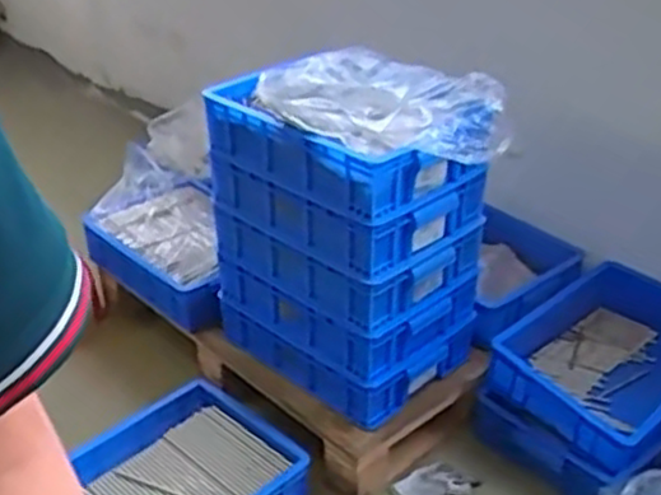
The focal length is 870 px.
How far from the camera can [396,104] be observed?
54.02 inches

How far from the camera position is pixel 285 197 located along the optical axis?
1.441 m

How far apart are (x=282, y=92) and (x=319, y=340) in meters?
0.435

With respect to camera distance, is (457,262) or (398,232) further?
(457,262)

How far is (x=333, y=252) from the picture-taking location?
1.407 metres

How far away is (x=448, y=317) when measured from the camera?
5.176 feet

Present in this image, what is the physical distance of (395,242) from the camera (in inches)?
53.76

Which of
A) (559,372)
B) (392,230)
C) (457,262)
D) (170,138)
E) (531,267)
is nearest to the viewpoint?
(392,230)

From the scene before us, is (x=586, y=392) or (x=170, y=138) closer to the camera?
(x=586, y=392)

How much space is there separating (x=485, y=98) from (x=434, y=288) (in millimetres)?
342

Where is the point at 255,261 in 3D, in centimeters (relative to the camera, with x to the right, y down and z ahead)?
(-13.7, 2.5, 158.0)

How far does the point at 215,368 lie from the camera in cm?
172.2

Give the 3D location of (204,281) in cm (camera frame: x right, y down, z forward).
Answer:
(-25.4, 6.9, 175.1)

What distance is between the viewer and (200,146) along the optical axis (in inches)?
88.91

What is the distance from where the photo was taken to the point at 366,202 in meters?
1.307

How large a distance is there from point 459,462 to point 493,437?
7.8cm

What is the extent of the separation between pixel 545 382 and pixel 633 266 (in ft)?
1.057

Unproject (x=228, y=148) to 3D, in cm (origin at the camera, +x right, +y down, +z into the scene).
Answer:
(-17.7, -17.3, 150.8)

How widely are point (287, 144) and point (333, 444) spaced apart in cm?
53.2

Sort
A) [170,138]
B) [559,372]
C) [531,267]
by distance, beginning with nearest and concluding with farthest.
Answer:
[559,372]
[531,267]
[170,138]

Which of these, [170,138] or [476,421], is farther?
[170,138]

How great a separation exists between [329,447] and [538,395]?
1.249 feet

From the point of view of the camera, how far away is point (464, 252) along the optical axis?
152.5 cm
